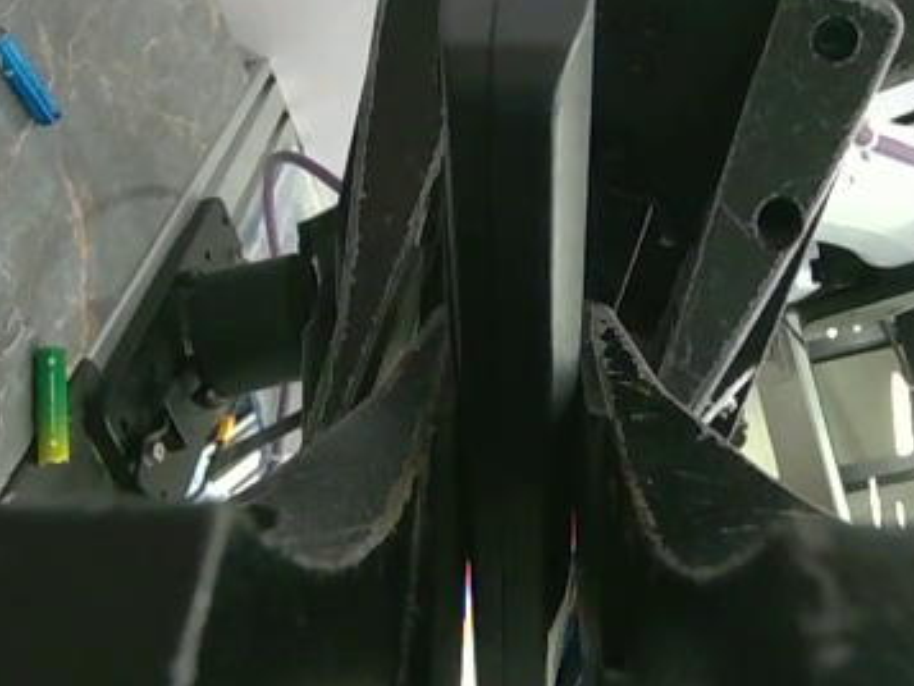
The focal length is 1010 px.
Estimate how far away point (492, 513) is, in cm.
11.1
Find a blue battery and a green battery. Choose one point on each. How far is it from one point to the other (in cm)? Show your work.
Blue battery: at (1, 44), depth ≈ 39.1 cm
Green battery: at (52, 415), depth ≈ 36.4 cm
Offset across the image ≈ 14.4 cm
Depth offset = 39.1 - 36.4 = 2.7 cm
Total distance = sqrt(offset across the image^2 + depth offset^2) = sqrt(14.4^2 + 2.7^2) = 14.7 cm
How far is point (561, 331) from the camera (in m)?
0.100
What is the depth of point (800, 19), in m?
0.173
